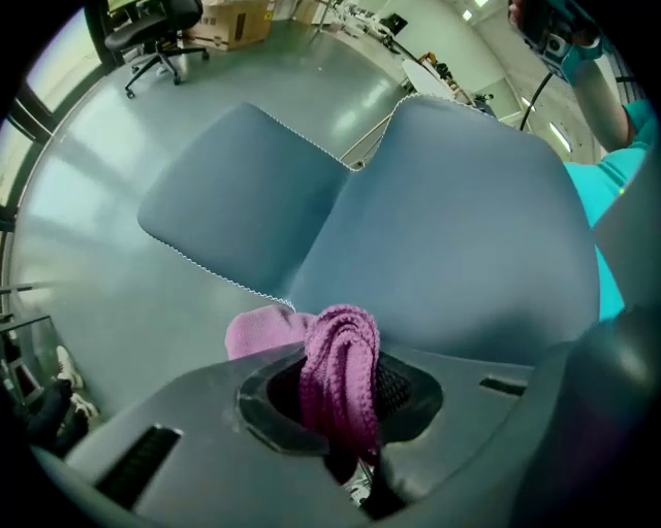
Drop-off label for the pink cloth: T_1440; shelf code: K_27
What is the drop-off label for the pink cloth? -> It is T_1440.
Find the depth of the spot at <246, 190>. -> 0.278m
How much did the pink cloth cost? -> The photo can't show what the pink cloth cost.
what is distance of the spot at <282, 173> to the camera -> 0.302m
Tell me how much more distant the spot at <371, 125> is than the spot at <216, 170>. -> 0.800m
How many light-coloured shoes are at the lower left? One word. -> Two
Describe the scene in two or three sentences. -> A wide-angle view shows a gripper holding a pink, knitted-looking cloth beside a large blue-grey surface with pale dashed edges. Behind it is a room with a shiny grey-green floor, an office chair and a cardboard box. Someone in a teal top is partly visible on the right.
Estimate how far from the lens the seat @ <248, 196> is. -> 0.281m
